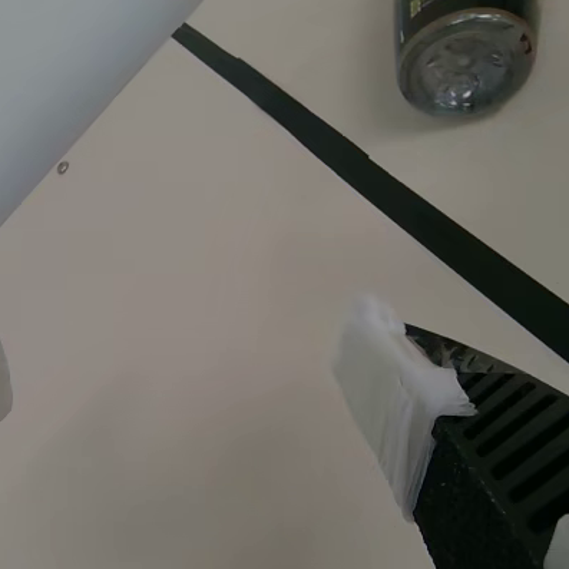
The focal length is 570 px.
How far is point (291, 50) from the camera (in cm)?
40.9
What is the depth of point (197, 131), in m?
0.437
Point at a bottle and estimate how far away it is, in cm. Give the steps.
Pixel: (465, 49)
Opposite edges: (397, 57), (533, 57)
Apparent span = 533 - 397 = 136 px
Actual span ≈ 6.2 cm
Depth = focal length * actual span / apparent span = 570 * 6.2 / 136 = 26.0 cm
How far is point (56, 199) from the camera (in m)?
0.517
